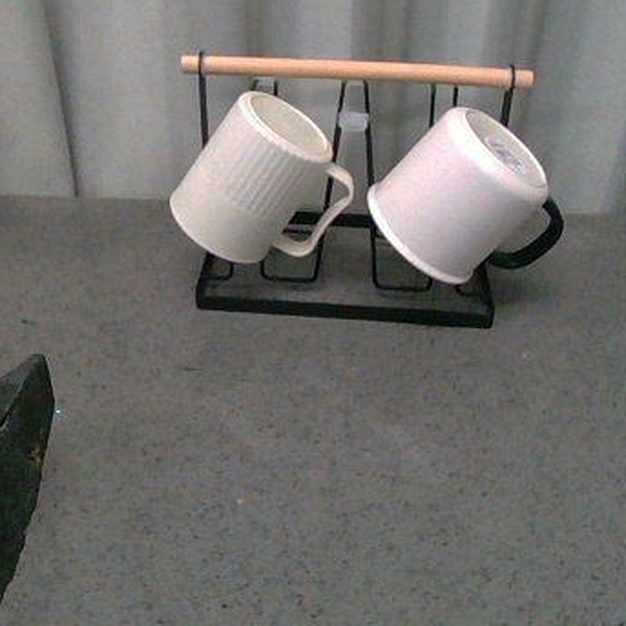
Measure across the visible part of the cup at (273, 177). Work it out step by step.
Actual span ≈ 11.5 cm
Endpoints: (218, 256), (313, 122)
Apparent span = √((313 − 218)² + (256 − 122)²) = 164 px
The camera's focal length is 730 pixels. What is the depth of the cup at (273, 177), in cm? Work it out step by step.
Distance = focal length × actual span ÷ apparent span = 730 × 11.5 ÷ 164 = 51.2 cm
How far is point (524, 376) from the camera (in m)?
0.50
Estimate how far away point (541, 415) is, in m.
0.47
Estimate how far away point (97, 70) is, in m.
0.65
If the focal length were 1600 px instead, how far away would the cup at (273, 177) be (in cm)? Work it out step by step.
Distance = focal length × actual span ÷ apparent span = 1600 × 11.5 ÷ 164 = 112.2 cm
